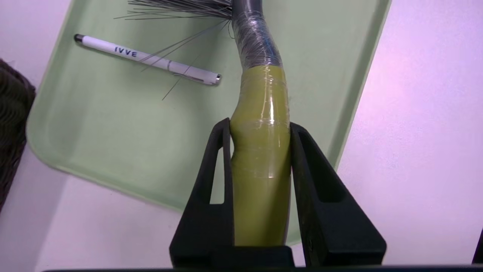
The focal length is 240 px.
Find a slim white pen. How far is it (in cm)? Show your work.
Location: (147, 59)
Edge pixels: (74, 36), (219, 81)
Size in the image = √((219 - 74)² + (81 - 36)²) = 152 px
Real size ≈ 13.9 cm
Distance from the camera = focal length · real size / size in the image = 240 · 13.9 / 152 = 21.9 cm
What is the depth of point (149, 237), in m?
0.214
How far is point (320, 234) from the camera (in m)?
0.092
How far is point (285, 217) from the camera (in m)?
0.149
